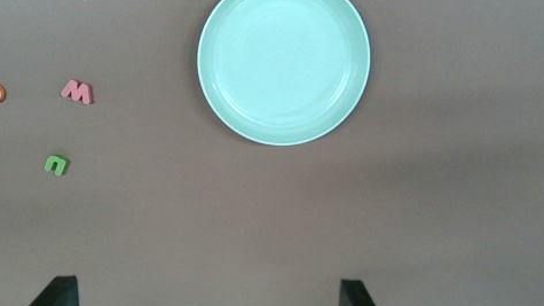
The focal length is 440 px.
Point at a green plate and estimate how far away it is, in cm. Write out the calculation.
Pixel: (283, 59)
Edges: (197, 59), (370, 59)
Apparent span = 370 − 197 = 173 px
Physical span ≈ 19.9 cm
Depth = focal length × physical span ÷ apparent span = 440 × 19.9 ÷ 173 = 50.6 cm
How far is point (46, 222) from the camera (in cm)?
59.1
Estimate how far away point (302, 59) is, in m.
0.531
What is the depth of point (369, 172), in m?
0.571
